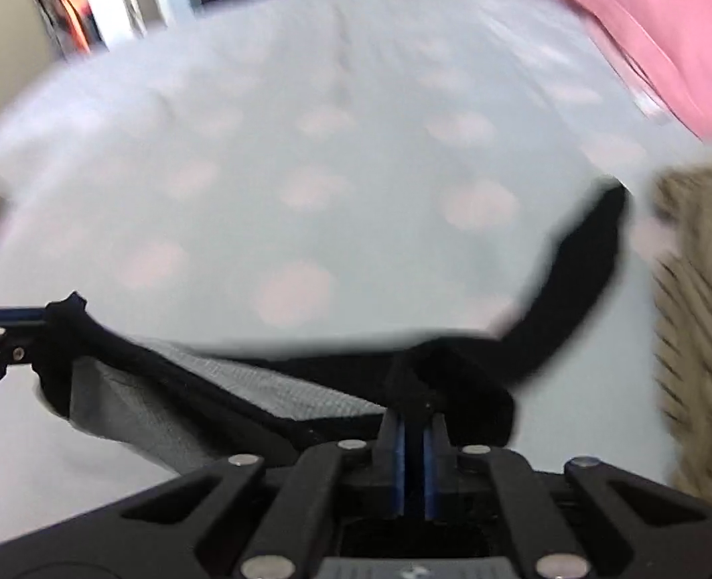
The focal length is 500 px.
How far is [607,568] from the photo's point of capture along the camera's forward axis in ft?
0.193

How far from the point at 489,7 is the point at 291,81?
0.483 metres

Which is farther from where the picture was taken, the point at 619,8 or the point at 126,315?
the point at 619,8

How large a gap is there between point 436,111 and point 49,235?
0.542 meters

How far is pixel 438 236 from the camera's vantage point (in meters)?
0.443

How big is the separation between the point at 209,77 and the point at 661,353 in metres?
0.869

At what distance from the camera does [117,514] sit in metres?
0.066

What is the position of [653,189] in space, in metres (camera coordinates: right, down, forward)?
(0.297, -0.105, 0.436)

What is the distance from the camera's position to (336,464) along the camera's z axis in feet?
0.295

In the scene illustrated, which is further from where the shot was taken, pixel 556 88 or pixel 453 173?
pixel 556 88

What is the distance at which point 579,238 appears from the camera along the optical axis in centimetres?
40.0

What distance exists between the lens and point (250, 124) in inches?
26.55

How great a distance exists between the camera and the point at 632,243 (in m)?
0.392

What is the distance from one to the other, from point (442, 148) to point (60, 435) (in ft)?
1.584

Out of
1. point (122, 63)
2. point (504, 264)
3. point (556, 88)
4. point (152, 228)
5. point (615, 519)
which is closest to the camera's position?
point (615, 519)

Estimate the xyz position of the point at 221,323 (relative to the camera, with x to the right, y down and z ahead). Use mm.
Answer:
(-115, 28, 418)

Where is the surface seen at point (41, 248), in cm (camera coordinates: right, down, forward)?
(-42.4, -5.7, 57.5)

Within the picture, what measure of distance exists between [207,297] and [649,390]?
369 millimetres

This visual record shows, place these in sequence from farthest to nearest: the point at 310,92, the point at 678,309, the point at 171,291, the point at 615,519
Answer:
1. the point at 310,92
2. the point at 171,291
3. the point at 678,309
4. the point at 615,519

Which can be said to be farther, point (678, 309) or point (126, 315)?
point (126, 315)

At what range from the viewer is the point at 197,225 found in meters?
0.525

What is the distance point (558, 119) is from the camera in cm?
55.5

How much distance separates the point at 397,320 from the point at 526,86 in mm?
443
